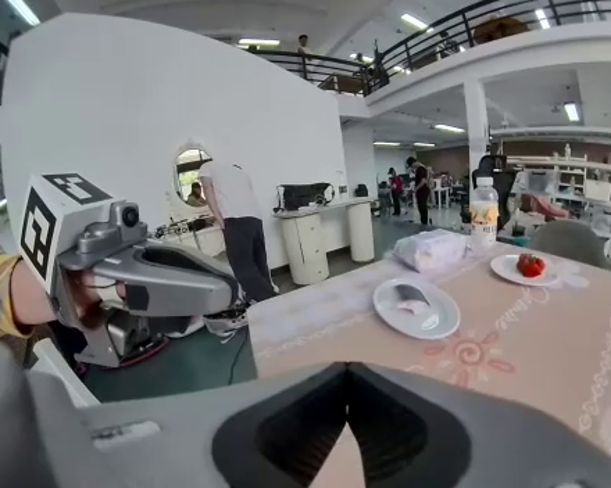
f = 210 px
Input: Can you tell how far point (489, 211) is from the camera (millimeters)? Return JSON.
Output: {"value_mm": 378}
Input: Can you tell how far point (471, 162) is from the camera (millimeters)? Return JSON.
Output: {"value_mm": 2310}
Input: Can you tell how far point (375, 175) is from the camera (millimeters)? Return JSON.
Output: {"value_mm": 4802}
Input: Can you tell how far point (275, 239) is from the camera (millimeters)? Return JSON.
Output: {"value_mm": 2280}
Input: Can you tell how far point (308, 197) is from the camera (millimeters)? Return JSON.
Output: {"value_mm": 1950}
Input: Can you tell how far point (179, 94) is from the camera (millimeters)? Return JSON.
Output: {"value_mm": 1745}
